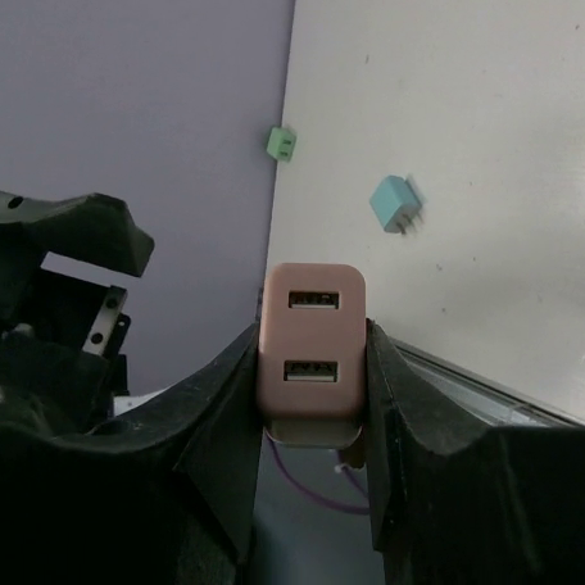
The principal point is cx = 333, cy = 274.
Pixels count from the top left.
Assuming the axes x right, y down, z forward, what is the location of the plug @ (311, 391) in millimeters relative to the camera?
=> -5, 27, 116
